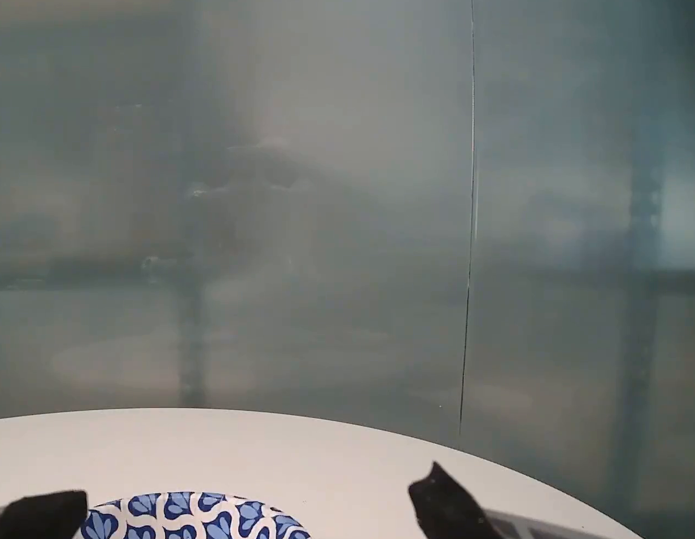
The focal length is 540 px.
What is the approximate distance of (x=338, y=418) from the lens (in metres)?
0.853

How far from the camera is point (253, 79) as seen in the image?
0.832 metres

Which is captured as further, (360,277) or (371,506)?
(360,277)

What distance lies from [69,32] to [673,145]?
97.4 centimetres

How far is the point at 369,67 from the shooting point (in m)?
0.844

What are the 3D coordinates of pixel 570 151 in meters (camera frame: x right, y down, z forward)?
(0.343, -0.184, 0.869)

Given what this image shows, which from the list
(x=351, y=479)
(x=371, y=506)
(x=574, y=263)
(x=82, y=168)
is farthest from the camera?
(x=574, y=263)

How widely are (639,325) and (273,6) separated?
0.760 meters

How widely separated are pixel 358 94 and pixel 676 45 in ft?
1.732

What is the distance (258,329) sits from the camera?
840 mm

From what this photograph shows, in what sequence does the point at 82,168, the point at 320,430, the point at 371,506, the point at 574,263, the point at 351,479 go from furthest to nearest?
the point at 574,263
the point at 82,168
the point at 320,430
the point at 351,479
the point at 371,506

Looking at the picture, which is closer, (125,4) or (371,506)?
(371,506)

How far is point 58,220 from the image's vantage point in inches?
31.95

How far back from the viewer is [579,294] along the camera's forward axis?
87.7 cm

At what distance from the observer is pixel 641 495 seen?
90.0 centimetres

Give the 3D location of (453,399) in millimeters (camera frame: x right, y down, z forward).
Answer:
(176, 203, 866)

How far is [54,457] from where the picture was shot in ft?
1.719

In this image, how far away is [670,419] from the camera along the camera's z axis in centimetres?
89.8

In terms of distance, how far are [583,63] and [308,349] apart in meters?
0.612

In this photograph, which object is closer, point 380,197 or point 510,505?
point 510,505

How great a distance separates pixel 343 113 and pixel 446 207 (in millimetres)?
211

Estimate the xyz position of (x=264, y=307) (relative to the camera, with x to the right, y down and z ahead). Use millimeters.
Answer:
(-127, 53, 840)

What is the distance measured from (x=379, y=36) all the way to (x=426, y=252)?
0.331m
